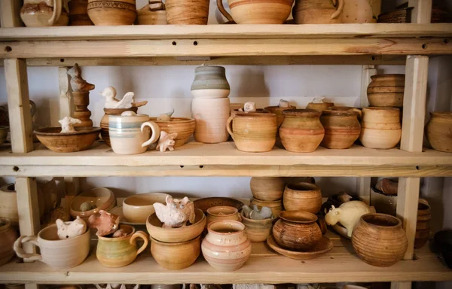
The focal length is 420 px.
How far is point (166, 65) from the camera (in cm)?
100.2
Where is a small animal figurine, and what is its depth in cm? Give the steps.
Pixel: (348, 214)
Edges: (325, 221), (372, 207)
Span in the image = √((372 − 325)² + (221 − 207)²) = 49 px
Actual span ≈ 10.3 cm
Depth = focal length × actual span ÷ span in the image = 420 × 10.3 ÷ 49 = 88.3 cm
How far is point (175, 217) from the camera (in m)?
0.796
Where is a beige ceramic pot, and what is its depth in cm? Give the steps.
Pixel: (55, 248)
Edges: (14, 245), (89, 250)
Span in the image = √((89 − 14)² + (250 − 245)²) = 75 px
Actual span ≈ 14.5 cm
Depth = focal length × actual span ÷ span in the image = 420 × 14.5 ÷ 75 = 81.2 cm
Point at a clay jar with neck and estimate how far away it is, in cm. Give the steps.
Pixel: (301, 130)
Edges: (295, 152), (307, 109)
Span in the image = √((307 − 295)² + (152 − 109)²) = 45 px
Actual span ≈ 8.7 cm
Depth = focal length × actual span ÷ span in the image = 420 × 8.7 ÷ 45 = 81.2 cm
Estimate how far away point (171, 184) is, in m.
1.057
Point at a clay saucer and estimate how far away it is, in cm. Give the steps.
Pixel: (303, 255)
Edges: (267, 243), (331, 249)
Span in the image = √((331 − 267)² + (249 − 243)²) = 64 px
Actual span ≈ 13.2 cm
Depth = focal length × actual span ÷ span in the image = 420 × 13.2 ÷ 64 = 86.6 cm
